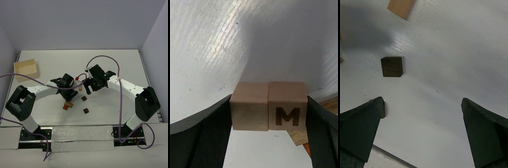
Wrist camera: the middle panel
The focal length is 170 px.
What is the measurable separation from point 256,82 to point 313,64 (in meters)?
0.053

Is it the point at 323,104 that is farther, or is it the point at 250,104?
the point at 323,104

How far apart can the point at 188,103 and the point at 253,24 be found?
0.342 ft

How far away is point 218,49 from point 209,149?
0.260 ft

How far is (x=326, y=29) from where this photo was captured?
12.2 cm

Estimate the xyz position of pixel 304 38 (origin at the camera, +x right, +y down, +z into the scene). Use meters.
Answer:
(0.040, -0.036, 0.128)

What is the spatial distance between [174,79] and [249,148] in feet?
0.358

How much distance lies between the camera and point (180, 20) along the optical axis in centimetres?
13.7

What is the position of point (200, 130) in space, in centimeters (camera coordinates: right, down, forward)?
(-2.6, 2.3, 8.8)

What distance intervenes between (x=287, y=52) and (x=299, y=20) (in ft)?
0.087

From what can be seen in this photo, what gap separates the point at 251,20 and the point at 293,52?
0.041 m

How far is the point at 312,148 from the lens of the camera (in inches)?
4.37

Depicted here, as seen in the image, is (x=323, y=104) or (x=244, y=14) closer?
(x=244, y=14)

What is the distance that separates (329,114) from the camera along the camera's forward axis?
0.096 metres

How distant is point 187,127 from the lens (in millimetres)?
82

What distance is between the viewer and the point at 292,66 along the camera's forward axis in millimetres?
142

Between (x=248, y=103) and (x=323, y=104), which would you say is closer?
(x=248, y=103)

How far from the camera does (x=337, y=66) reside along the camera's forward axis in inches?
5.33

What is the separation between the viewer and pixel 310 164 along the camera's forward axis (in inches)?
7.92

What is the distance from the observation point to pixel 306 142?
6.48 inches

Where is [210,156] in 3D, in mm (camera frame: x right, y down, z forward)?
(-24, 41, 100)
